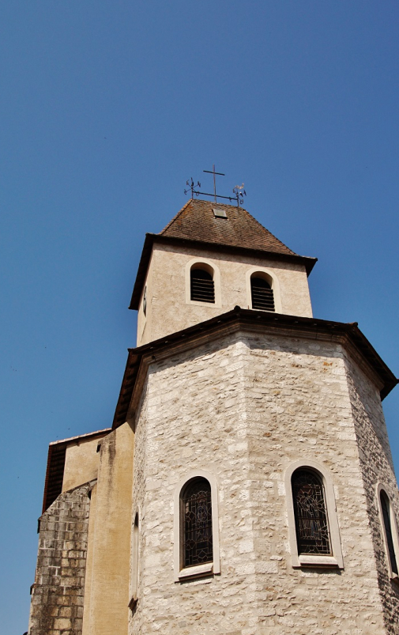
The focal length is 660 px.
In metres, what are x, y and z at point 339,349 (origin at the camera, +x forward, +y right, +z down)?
(13.95, 2.97, 0.69)

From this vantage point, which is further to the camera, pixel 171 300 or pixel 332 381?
pixel 171 300

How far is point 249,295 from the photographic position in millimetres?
17302

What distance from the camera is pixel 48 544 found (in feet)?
48.0

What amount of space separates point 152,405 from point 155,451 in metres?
1.08

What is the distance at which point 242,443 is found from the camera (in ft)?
39.6

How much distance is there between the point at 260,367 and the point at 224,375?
0.73 meters

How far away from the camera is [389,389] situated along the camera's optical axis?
16.0m

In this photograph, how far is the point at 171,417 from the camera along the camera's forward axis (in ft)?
44.0

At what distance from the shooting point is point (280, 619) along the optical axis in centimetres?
1027

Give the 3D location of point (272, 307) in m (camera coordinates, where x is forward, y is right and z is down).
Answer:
(17.53, 1.95, -0.27)

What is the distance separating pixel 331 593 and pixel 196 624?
2.32 metres

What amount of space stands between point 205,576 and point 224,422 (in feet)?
9.38

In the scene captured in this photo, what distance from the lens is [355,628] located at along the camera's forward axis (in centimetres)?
1044

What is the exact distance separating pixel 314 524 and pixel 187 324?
20.9 feet

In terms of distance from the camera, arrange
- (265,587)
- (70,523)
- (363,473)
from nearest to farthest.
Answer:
(265,587), (363,473), (70,523)

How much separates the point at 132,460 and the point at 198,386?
135 inches

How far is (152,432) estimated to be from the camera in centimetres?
1347

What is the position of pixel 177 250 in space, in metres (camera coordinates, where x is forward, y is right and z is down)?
(17.92, -0.59, -1.79)

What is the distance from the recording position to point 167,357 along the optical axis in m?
14.3

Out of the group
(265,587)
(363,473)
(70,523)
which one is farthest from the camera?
(70,523)

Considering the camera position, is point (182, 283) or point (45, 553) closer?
point (45, 553)
